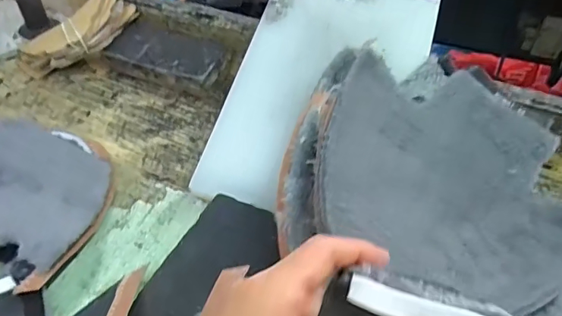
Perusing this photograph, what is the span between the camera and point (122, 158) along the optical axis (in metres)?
0.510

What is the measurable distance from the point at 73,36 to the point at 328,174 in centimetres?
44.2

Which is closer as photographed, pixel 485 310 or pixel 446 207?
pixel 485 310

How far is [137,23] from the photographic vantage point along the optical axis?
2.082 feet

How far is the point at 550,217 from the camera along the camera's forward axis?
1.153 feet

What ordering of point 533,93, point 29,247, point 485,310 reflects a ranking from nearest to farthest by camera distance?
point 485,310 → point 29,247 → point 533,93

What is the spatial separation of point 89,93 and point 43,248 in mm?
270

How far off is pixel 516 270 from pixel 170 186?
0.324 metres

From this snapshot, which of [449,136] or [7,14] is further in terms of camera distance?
[7,14]

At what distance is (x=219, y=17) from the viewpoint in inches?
23.58

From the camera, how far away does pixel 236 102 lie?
493mm

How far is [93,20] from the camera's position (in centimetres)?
60.2

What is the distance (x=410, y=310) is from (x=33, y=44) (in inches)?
23.98

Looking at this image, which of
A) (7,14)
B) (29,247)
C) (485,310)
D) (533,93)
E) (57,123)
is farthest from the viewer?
(7,14)

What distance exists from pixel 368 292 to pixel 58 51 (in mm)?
538

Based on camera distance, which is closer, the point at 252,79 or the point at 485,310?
the point at 485,310

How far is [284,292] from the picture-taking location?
20.3 centimetres

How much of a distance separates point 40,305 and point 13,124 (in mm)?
229

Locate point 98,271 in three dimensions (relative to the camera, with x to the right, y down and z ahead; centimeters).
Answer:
(-16.0, 9.9, 40.8)

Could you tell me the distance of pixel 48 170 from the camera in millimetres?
476

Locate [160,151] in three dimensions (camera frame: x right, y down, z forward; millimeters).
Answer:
(-136, -7, 521)

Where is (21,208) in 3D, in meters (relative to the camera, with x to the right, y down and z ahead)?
(-0.241, 0.046, 0.430)

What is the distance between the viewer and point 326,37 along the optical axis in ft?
1.729
